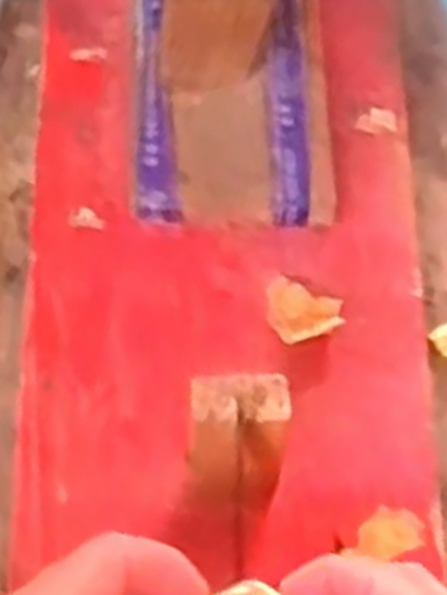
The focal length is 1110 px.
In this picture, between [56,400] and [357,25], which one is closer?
[56,400]

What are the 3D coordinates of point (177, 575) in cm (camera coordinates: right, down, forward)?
(-1.5, 8.9, 35.1)

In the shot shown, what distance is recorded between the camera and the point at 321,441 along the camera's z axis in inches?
17.76

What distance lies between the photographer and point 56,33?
563 millimetres

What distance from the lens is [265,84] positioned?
20.11 inches

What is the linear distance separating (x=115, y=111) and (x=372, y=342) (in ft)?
0.529

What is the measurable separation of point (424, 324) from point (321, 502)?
0.100 meters

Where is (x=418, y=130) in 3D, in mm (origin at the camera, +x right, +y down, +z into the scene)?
(89, -75, 534)

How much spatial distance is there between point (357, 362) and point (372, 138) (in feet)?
0.366

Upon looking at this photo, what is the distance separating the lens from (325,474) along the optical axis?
44.2cm

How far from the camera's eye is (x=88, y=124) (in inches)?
20.68

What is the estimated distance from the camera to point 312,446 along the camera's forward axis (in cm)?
45.1

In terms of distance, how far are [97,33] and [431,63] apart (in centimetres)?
16.1

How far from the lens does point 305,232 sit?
0.496 meters

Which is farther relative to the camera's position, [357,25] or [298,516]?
[357,25]

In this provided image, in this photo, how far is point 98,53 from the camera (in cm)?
55.7

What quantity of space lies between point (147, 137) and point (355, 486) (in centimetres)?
17.5

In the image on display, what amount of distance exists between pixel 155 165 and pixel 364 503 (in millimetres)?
170

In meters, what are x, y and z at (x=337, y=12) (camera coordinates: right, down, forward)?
(0.052, -0.131, 0.553)

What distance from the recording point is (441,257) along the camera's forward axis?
511mm
